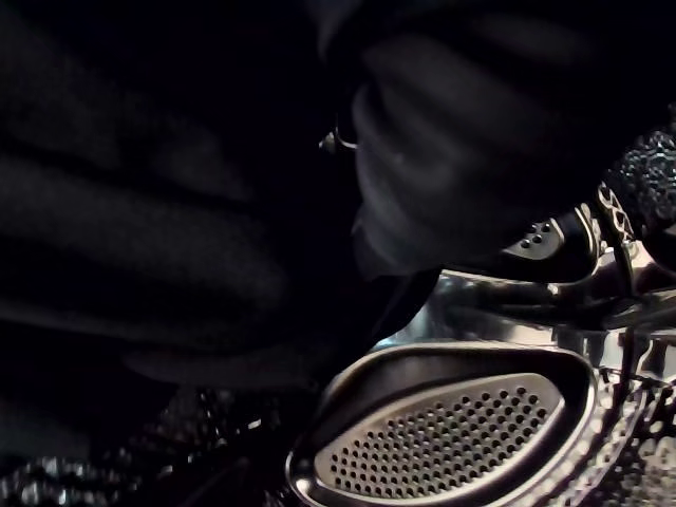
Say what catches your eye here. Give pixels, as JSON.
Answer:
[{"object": "dark cloth", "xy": [212, 212]}, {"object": "perforated drum paddle", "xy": [444, 444]}]

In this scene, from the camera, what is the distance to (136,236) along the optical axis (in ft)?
0.263

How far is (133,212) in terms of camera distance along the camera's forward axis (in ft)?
0.255

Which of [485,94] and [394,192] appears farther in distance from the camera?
[394,192]

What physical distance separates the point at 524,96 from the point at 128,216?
0.084 m

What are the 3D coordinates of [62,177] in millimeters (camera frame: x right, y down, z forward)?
(-61, -21, 72)

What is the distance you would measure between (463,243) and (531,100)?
0.036m

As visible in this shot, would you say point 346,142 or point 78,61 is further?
point 346,142

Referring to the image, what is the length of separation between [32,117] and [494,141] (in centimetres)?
8.9

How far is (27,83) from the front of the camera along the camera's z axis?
0.062 meters

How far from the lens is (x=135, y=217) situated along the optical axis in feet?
0.257

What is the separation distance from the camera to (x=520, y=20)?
44 mm

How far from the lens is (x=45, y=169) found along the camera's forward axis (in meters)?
0.070

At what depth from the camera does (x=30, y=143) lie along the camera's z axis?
6.8cm

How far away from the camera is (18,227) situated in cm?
7.3

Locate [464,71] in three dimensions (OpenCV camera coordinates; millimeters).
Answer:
(18, -30, 49)
